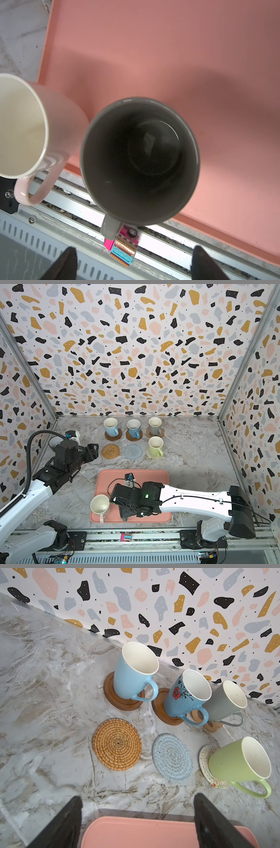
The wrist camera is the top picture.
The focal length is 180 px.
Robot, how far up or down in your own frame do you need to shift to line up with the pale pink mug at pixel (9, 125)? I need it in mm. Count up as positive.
+32
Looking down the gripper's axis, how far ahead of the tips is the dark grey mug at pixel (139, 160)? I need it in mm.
139
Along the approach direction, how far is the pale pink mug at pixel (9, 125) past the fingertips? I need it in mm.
116
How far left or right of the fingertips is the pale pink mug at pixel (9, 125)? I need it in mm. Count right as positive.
-127
